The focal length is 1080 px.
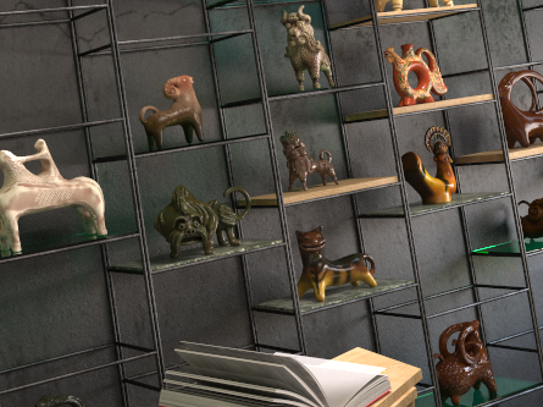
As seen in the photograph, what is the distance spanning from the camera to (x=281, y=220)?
3.43 m

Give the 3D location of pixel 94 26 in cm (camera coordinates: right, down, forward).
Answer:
(-56, -56, 337)

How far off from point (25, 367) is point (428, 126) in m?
1.78

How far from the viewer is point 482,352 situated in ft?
13.0

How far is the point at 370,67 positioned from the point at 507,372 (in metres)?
1.27

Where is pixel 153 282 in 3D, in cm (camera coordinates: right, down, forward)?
(-38, 25, 347)

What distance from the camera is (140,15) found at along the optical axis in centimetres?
346

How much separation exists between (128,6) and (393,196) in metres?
1.24

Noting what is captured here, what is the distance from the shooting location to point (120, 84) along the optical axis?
3117 mm

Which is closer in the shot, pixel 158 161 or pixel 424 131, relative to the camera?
pixel 158 161

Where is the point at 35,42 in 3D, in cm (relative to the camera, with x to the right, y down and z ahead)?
(-72, -49, 325)

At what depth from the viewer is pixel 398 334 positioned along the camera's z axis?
13.2ft

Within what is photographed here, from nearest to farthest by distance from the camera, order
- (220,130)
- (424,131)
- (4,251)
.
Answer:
1. (4,251)
2. (220,130)
3. (424,131)

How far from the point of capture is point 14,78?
321cm

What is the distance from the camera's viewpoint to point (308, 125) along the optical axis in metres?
3.83

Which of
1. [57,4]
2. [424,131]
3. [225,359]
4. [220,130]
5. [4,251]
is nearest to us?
[225,359]

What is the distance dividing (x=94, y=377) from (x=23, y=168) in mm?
710

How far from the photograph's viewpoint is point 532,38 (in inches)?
176

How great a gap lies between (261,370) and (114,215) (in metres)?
0.85

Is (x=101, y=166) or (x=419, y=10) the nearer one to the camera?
(x=101, y=166)

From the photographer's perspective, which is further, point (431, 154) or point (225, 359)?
point (431, 154)

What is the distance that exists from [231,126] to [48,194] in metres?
0.81

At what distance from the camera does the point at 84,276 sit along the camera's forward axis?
334cm
